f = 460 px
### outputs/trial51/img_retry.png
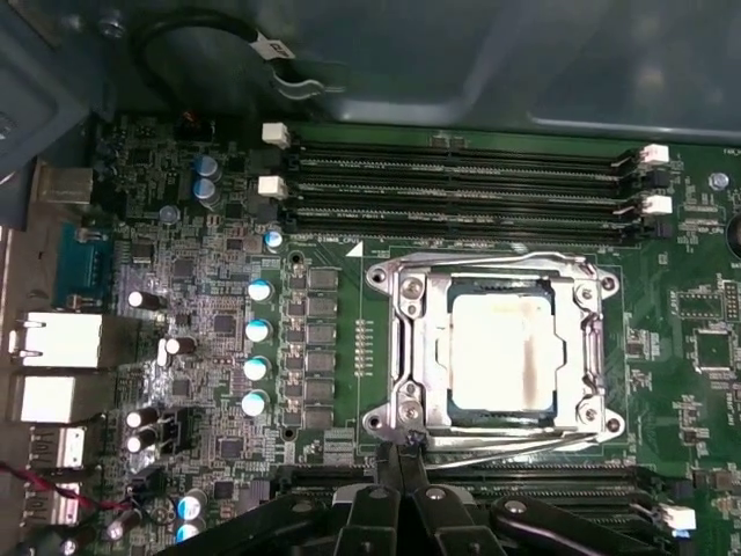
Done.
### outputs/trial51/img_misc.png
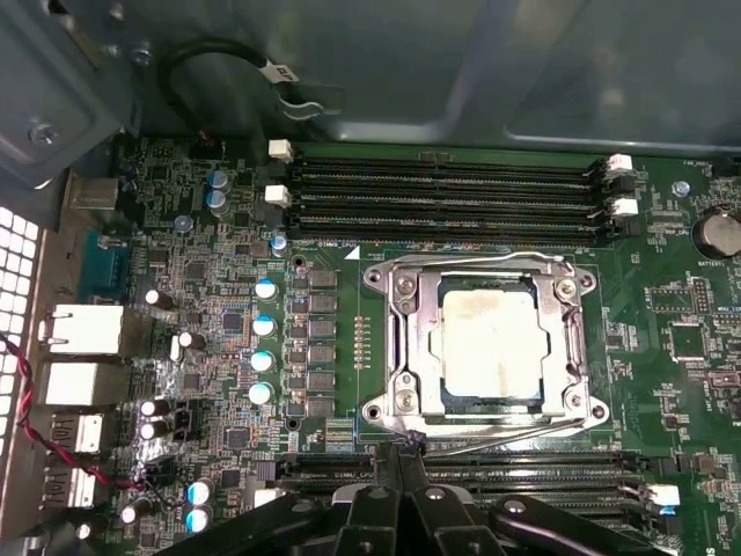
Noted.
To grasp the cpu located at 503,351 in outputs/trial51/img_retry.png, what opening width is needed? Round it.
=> Approximately 4 centimeters
